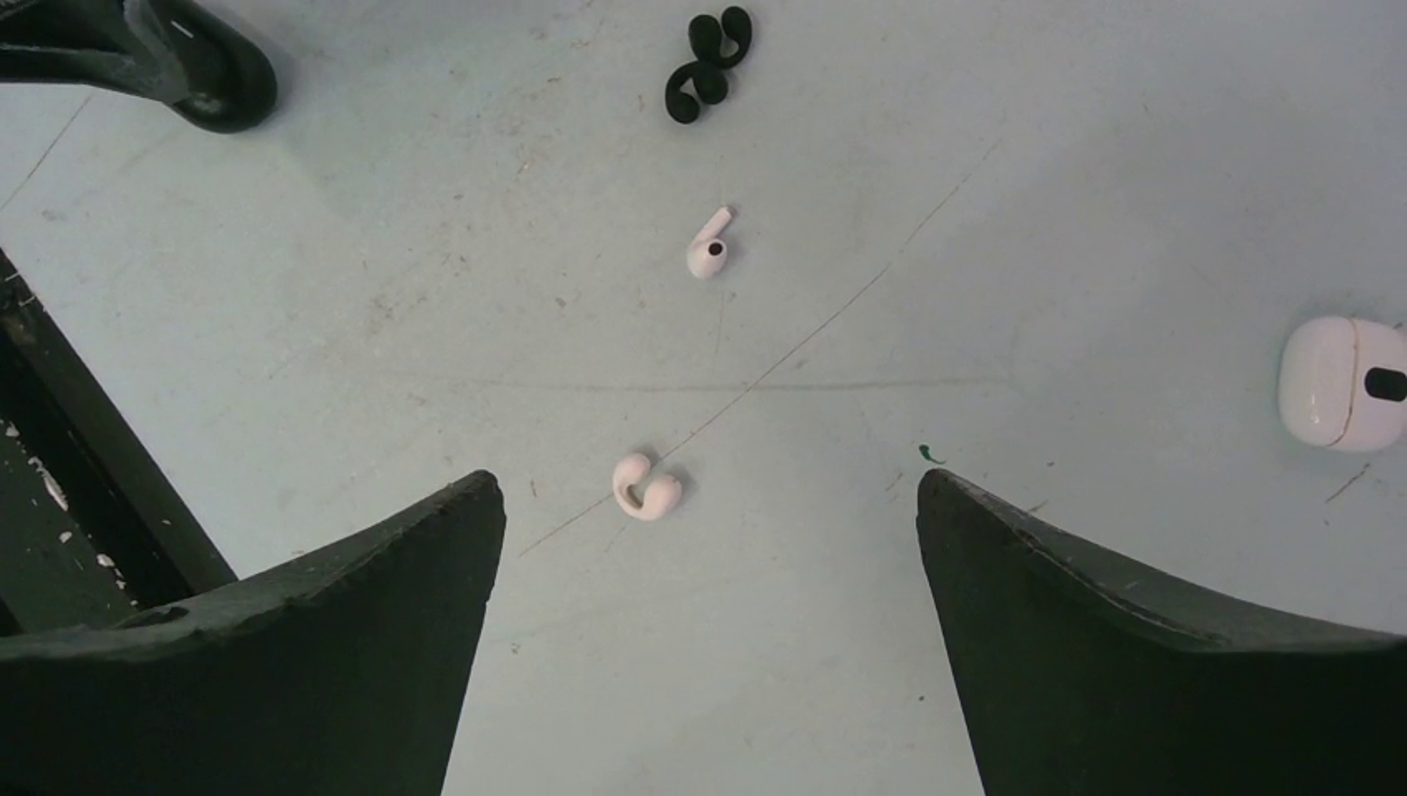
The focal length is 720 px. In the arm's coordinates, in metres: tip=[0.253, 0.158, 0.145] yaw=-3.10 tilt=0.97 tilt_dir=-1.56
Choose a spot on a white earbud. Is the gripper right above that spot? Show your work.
White earbud: pixel (647, 509)
Where the gripper would land: (697, 474)
Offset right in the picture ~ -0.019 m
Offset up in the picture ~ -0.013 m
Picture right, in the arm's axes = (cos(yaw), sin(yaw)) = (cos(-3.10), sin(-3.10)) = (-0.999, -0.042)
Picture up, in the arm's axes = (-sin(yaw), cos(yaw)) = (0.042, -0.999)
Move = offset right * picture right + offset up * picture up = -0.019 * (-0.999, -0.042) + (-0.013) * (0.042, -0.999) = (0.018, 0.014) m
New position = tip + move = (0.253, 0.158) + (0.018, 0.014) = (0.271, 0.172) m
Length of the move = sqrt(0.018**2 + 0.014**2) = 0.023 m
Lined up (within 0.02 m)? 0.023 >= 0.02, so no
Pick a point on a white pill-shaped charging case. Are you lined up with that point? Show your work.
White pill-shaped charging case: pixel (1346, 352)
Where the gripper would land: (697, 474)
Offset right in the picture ~ 0.256 m
Offset up in the picture ~ 0.045 m
Picture right, in the arm's axes = (cos(yaw), sin(yaw)) = (cos(-3.10), sin(-3.10)) = (-0.999, -0.042)
Picture up, in the arm's axes = (-sin(yaw), cos(yaw)) = (0.042, -0.999)
Move = offset right * picture right + offset up * picture up = 0.256 * (-0.999, -0.042) + 0.045 * (0.042, -0.999) = (-0.254, -0.056) m
New position = tip + move = (0.253, 0.158) + (-0.254, -0.056) = (-0.001, 0.102) m
Length of the move = sqrt((-0.254)**2 + (-0.056)**2) = 0.260 m
Lined up (within 0.02 m)? 0.260 >= 0.02, so no
